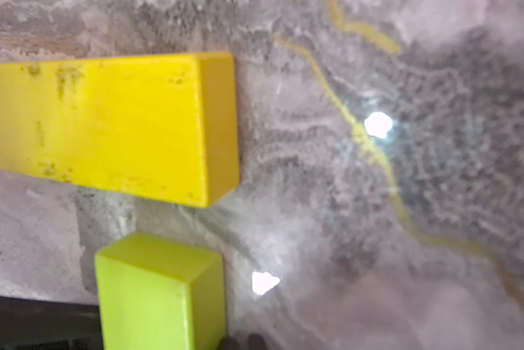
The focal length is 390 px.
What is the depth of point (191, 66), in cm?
7.4
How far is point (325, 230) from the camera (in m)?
0.082
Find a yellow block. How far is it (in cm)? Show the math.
Position in the image: (122, 124)
Edges: (94, 59), (101, 188)
Size in pixels = sqrt((101 - 94)**2 + (188 - 59)**2) = 129 px
Physical size ~ 2.8 cm
Distance = focal length * physical size / size in pixels = 390 * 2.8 / 129 = 8.5 cm
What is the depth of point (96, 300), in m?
0.126
